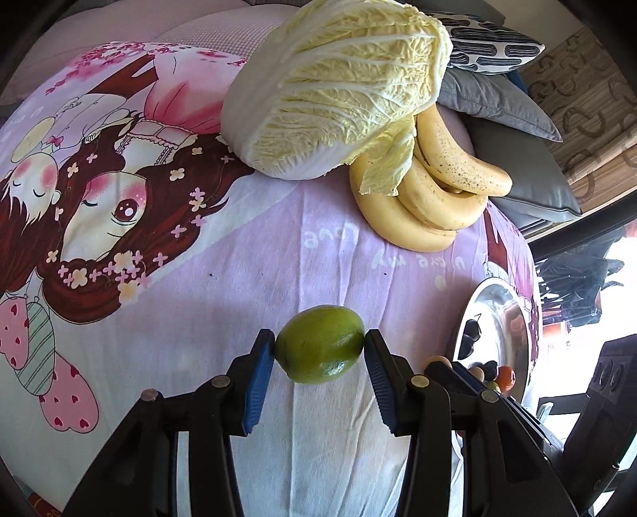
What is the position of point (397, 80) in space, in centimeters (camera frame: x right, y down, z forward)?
(3.9, -9.3, 8.6)

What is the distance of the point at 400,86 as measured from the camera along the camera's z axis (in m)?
0.090

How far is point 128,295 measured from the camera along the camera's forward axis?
128mm

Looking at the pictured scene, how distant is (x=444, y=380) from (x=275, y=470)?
135mm

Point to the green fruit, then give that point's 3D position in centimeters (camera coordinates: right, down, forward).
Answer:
(320, 344), at (0.1, 3.2, 10.5)

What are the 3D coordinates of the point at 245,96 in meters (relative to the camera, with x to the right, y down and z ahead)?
(-0.044, -0.108, 0.116)

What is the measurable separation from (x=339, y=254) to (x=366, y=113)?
118 mm

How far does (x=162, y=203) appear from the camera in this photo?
15.2 cm

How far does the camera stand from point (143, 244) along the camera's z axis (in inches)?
5.52

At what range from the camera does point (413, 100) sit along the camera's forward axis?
3.93 inches

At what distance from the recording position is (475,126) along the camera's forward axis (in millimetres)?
420

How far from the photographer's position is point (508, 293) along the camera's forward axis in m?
0.262

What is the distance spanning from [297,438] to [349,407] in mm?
48

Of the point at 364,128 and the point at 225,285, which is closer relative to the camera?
the point at 364,128

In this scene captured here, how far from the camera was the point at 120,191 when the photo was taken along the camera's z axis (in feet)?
0.449

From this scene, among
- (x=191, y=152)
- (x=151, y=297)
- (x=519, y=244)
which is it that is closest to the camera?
(x=151, y=297)

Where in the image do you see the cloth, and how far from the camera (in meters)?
(279, 262), 0.177 meters

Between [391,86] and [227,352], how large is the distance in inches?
7.13

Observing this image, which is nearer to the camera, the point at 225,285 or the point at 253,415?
the point at 253,415
